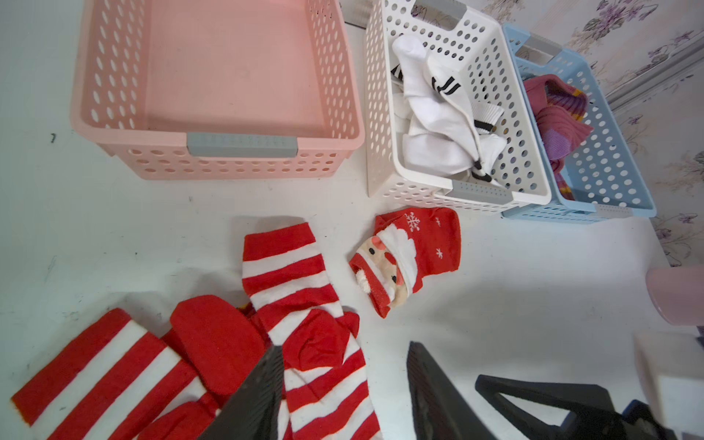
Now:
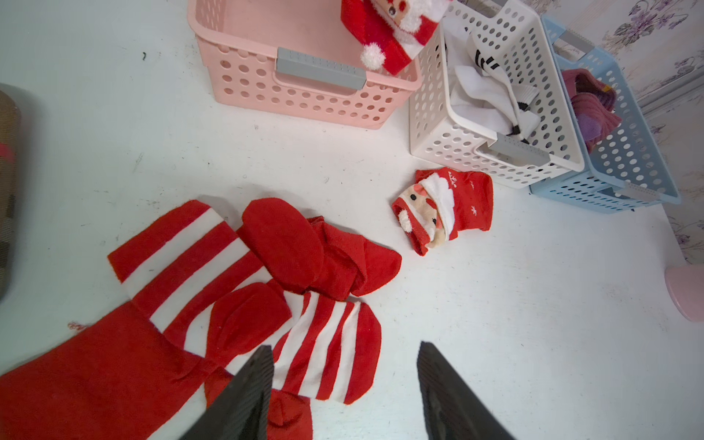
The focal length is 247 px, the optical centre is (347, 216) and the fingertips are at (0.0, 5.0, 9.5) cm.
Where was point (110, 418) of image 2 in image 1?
out of view
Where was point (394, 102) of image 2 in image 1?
[339, 156]
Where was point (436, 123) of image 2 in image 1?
[388, 174]
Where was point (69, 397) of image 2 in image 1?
out of view
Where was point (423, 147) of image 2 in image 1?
[380, 193]
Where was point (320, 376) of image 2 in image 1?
out of view
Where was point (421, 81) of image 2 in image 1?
[364, 134]
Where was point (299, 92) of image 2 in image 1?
[229, 161]
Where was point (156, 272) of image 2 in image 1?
[69, 409]
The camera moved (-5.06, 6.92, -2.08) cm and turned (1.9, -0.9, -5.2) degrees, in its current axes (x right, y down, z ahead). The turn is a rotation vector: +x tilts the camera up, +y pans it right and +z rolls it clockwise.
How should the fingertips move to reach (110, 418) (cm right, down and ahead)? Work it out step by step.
In image 1: out of view, so can't triangulate
Depth ≈ 16.1 cm
Right of the camera ≈ -15.5 cm
Down from the camera ≈ 12.4 cm
From the fingertips = (right, down, depth) − fingertips = (-15.5, 12.4, 16.1) − (0.0, 5.0, 9.5) = (-15.5, 7.4, 6.6) cm
If I closed now, would that point be between the fingertips? no
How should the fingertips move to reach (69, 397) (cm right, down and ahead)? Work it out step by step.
In image 1: out of view, so can't triangulate
Depth ≈ 15.8 cm
Right of the camera ≈ -17.8 cm
Down from the camera ≈ 10.9 cm
From the fingertips = (right, down, depth) − fingertips = (-17.8, 10.9, 15.8) − (0.0, 5.0, 9.5) = (-17.8, 5.9, 6.3) cm
If I closed now, would that point be between the fingertips? no
